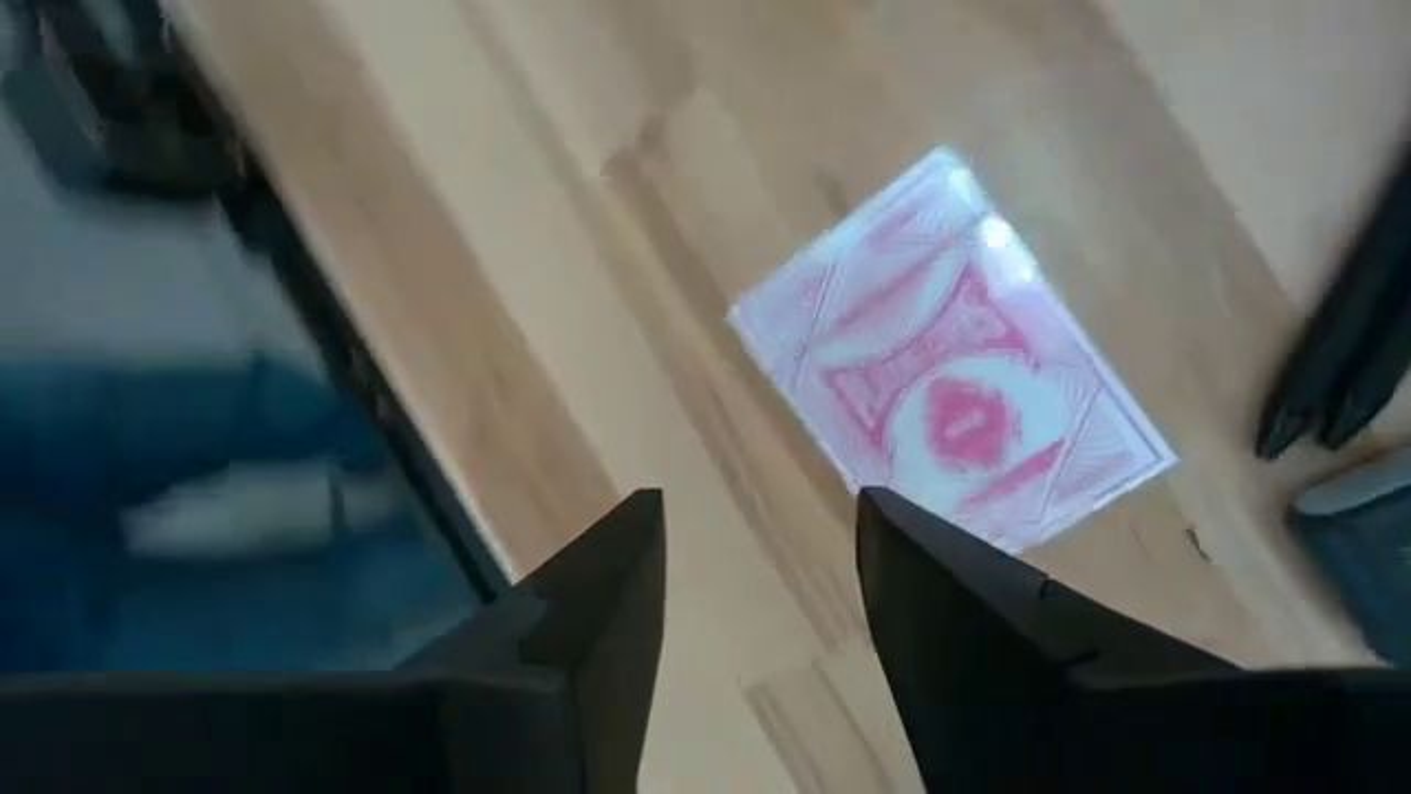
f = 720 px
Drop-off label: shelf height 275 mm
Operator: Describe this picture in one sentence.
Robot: A dark two-fingered gripper is held over a wooden surface where a pink and white patterned rectangular item lies, with dark objects at the right and a blurry blue area at the left.
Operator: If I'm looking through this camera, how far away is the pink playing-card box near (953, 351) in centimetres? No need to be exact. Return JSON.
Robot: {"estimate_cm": 17}
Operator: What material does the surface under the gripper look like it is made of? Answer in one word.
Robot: Wood
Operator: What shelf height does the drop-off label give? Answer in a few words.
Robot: 275 mm
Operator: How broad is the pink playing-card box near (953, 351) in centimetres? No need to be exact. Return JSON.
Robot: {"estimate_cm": 7}
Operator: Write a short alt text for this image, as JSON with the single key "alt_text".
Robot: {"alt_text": "View from above of a black gripper near a patterned rectangular item on a tabletop"}
